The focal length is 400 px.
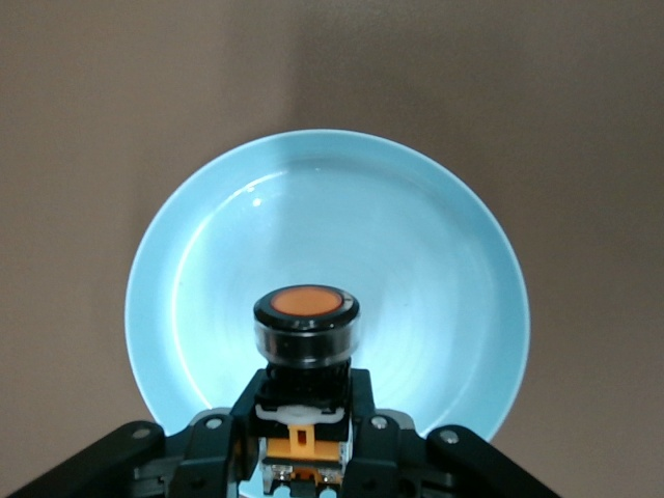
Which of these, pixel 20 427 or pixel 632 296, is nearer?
pixel 632 296

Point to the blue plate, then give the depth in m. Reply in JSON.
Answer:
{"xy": [415, 239], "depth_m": 0.187}

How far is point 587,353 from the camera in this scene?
20.0 cm

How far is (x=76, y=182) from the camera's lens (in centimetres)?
19.7

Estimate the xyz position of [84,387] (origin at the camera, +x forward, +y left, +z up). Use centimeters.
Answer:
(21.7, 13.6, -7.3)

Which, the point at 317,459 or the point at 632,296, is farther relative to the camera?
the point at 632,296

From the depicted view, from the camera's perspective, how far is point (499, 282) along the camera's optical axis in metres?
0.181

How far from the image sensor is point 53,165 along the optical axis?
196 millimetres

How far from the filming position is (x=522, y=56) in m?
0.177

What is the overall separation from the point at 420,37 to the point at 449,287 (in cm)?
11.4

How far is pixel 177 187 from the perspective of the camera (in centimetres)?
19.5

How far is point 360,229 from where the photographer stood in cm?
18.8

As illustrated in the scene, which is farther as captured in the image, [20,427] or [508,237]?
[20,427]

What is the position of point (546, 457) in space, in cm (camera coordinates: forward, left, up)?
(21.1, -11.2, -10.8)

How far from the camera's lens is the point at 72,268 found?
0.672 ft

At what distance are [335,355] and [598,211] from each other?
14.8 centimetres

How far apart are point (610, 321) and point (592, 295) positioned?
0.65 inches

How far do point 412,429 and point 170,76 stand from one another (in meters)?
0.181

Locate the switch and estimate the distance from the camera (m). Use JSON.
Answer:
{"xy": [306, 337], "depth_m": 0.118}
